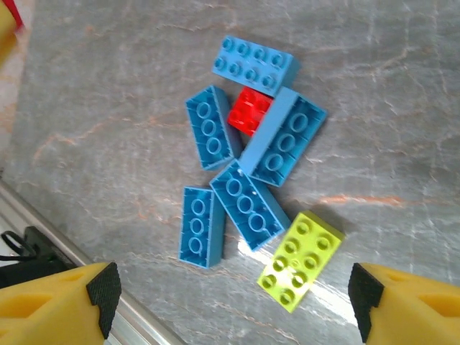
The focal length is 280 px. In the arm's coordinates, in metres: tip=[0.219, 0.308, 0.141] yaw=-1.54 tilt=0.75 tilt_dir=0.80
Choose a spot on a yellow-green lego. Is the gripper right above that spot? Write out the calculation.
Yellow-green lego: at (300, 261)
Spot straight below the gripper: (322, 232)
Offset right in the picture ≈ -0.015 m
Offset up in the picture ≈ -0.021 m
Picture right, in the arm's axes = (cos(yaw), sin(yaw)) = (cos(-1.54), sin(-1.54)) = (0.031, -1.000)
Picture up, in the arm's axes = (-sin(yaw), cos(yaw)) = (1.000, 0.031)
Move = offset right × picture right + offset up × picture up = -0.015 × (0.031, -1.000) + (-0.021) × (1.000, 0.031) = (-0.021, 0.014) m
New position = tip + move = (0.219, 0.308) + (-0.021, 0.014) = (0.198, 0.322) m
Distance to move = √((-0.021)² + 0.014²) = 0.025 m
Lined up (within 0.02 m)? 0.025 ≥ 0.02, so no
